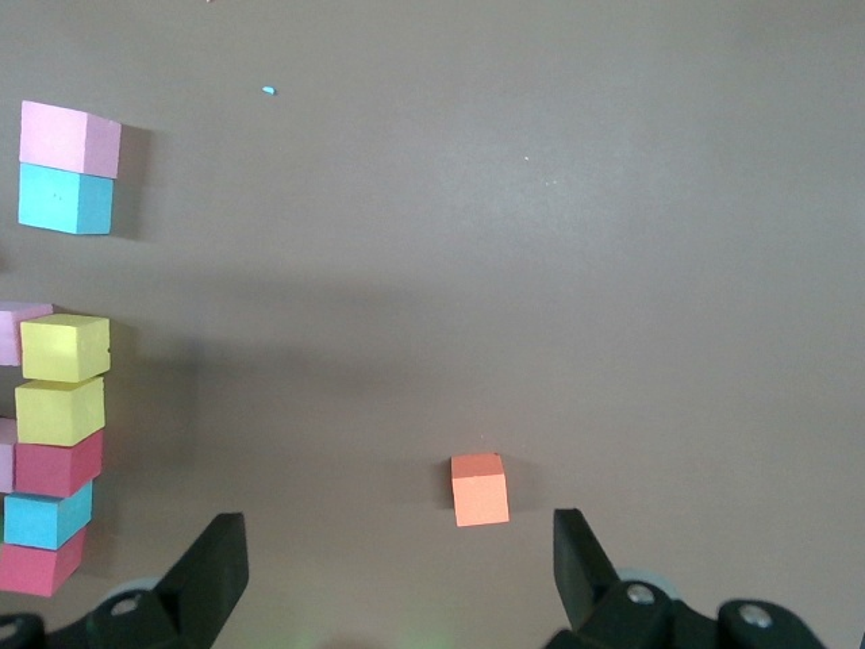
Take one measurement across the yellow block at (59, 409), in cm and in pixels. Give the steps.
Physical size ≈ 6.9 cm
Edges: (58, 382), (62, 445)
Apparent size = sqrt((62 - 58)^2 + (445 - 382)^2) = 63 px
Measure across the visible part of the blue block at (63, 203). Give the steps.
Physical size ≈ 5.9 cm
Edges: (59, 230), (69, 172)
Apparent size = sqrt((69 - 59)^2 + (230 - 172)^2) = 59 px
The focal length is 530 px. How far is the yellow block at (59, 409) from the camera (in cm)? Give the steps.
Depth = focal length * physical size / apparent size = 530 * 6.9 / 63 = 58.0 cm
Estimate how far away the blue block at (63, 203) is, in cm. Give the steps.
Depth = focal length * physical size / apparent size = 530 * 5.9 / 59 = 53.0 cm
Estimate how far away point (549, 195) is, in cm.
58.3
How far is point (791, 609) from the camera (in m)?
0.682
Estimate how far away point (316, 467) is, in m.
0.643
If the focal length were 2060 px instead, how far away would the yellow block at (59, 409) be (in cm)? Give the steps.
Depth = focal length * physical size / apparent size = 2060 * 6.9 / 63 = 225.6 cm
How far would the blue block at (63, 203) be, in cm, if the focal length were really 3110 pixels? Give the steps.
Depth = focal length * physical size / apparent size = 3110 * 5.9 / 59 = 311.0 cm
